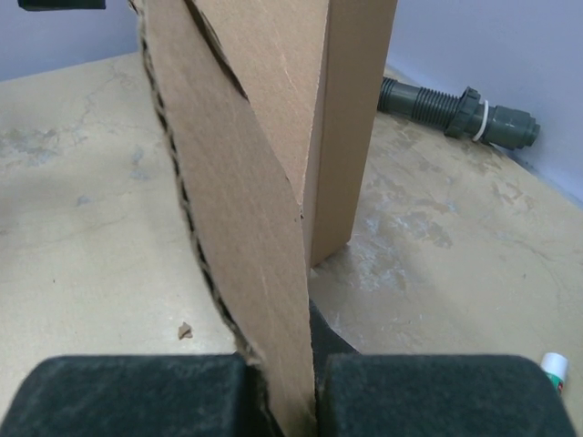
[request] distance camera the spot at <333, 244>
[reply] 41.0 centimetres.
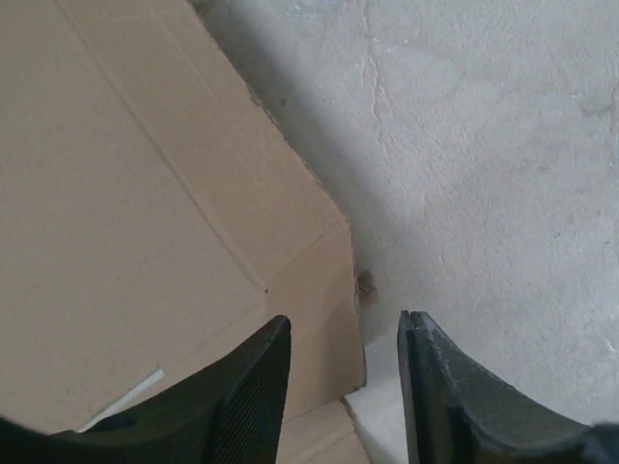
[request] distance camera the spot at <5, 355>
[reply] 25.3 centimetres.
